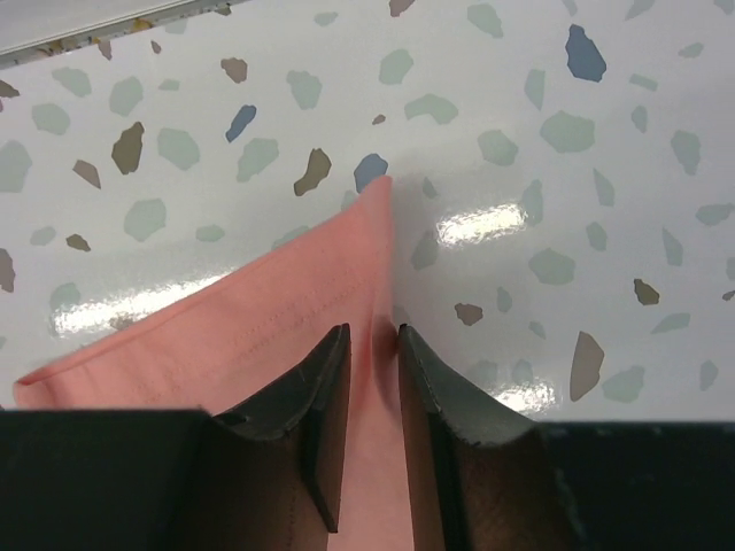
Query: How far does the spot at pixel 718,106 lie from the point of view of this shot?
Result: The depth of the spot at pixel 718,106 is 6.4 in.
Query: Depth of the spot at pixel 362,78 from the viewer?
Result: The depth of the spot at pixel 362,78 is 6.6 in.
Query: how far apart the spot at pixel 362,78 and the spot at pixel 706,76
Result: Going straight from the spot at pixel 362,78 to the spot at pixel 706,76 covers 5.0 in.
